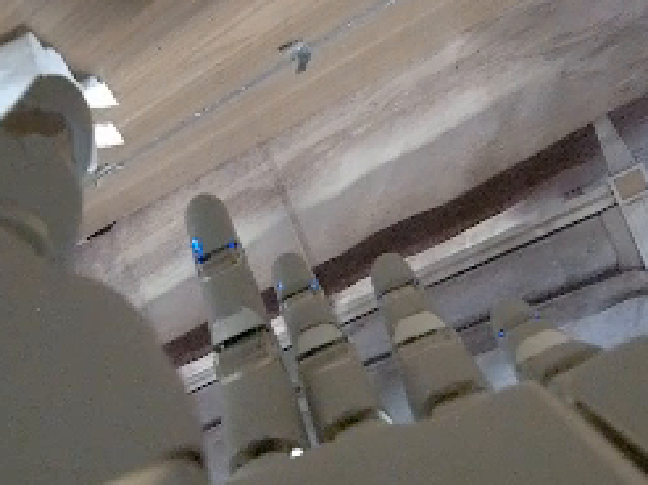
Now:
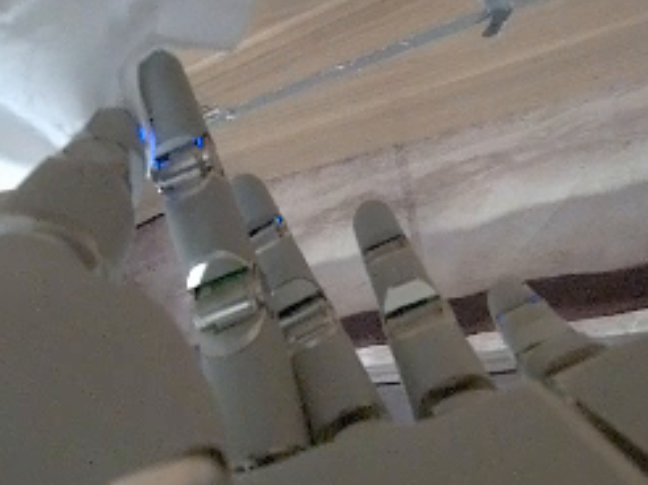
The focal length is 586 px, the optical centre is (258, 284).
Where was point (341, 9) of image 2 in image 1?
[191, 85]
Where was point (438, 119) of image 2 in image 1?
[286, 117]
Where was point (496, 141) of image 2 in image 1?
[336, 121]
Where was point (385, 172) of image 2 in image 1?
[256, 168]
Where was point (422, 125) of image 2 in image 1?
[275, 124]
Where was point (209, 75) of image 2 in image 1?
[100, 147]
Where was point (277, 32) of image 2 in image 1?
[148, 109]
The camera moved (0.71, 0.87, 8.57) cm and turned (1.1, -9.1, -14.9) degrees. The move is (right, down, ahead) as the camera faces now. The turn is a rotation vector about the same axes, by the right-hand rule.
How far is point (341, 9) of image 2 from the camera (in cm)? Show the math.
In image 1: (191, 85)
Lens distortion: small, but non-square pixels can throw off triangulation
Estimated depth ~ 23.7 cm
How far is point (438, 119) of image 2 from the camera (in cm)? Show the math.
In image 1: (286, 117)
Lens distortion: small, but non-square pixels can throw off triangulation
Estimated depth ~ 48.8 cm
